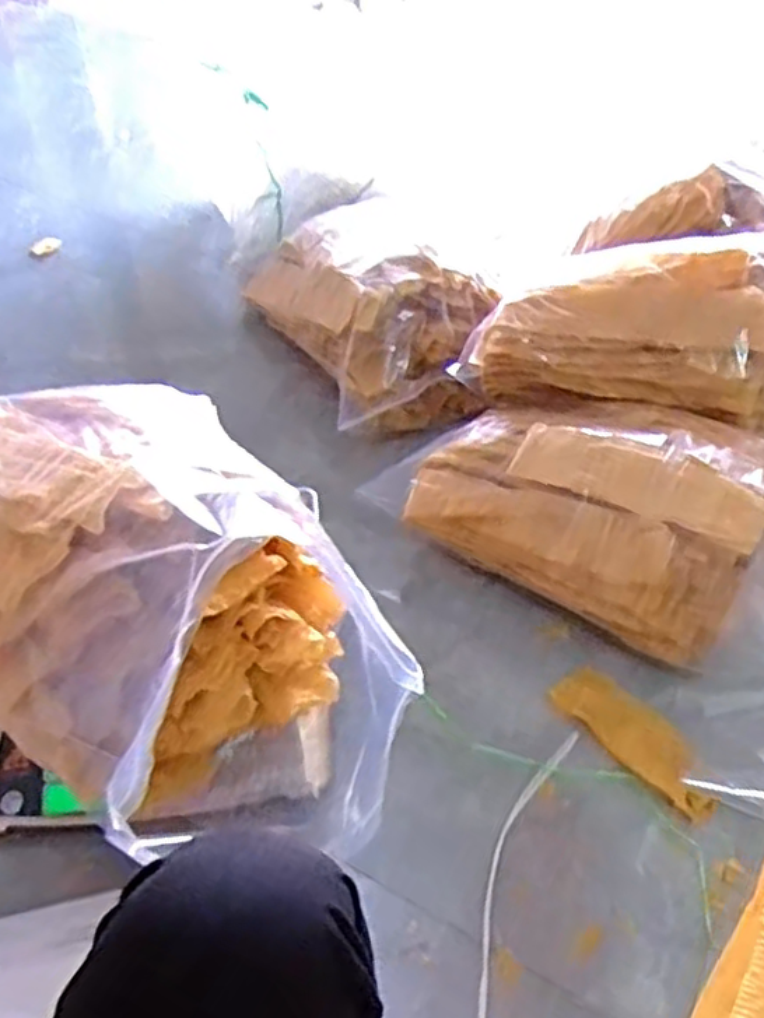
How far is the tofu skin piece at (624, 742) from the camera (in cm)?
88.7
